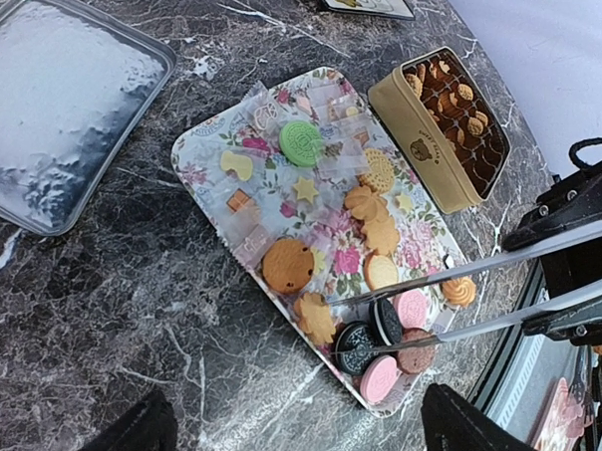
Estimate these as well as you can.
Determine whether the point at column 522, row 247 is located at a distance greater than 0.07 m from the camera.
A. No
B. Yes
B
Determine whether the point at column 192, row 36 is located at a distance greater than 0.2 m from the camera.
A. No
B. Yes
B
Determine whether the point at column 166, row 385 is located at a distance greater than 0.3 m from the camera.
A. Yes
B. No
B
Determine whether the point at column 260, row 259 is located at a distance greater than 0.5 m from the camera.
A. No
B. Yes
A
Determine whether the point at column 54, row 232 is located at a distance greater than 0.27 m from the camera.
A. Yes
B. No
B
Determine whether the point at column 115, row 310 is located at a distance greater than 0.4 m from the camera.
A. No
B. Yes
A
